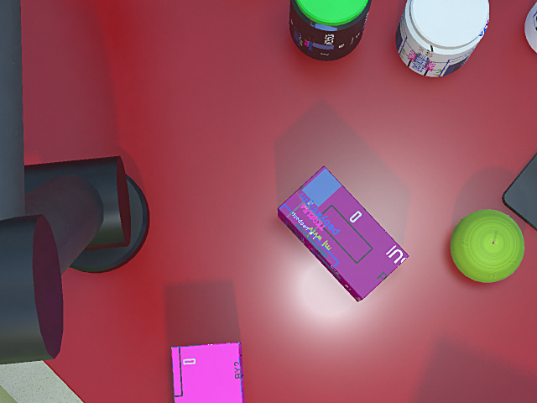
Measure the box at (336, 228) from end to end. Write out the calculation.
Real span: about 12.3 cm
Endpoints: (299, 189), (383, 279)
Apparent span = sqrt((383 - 299)^2 + (279 - 189)^2) = 123 px
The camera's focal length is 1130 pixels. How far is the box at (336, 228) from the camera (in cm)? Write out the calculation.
Depth = focal length * real span / apparent span = 1130 * 12.3 / 123 = 113.0 cm
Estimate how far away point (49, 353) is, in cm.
66.6
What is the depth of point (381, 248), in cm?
112.9
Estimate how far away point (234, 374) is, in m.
1.114
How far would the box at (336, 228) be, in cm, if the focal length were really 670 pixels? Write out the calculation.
Depth = focal length * real span / apparent span = 670 * 12.3 / 123 = 67.0 cm
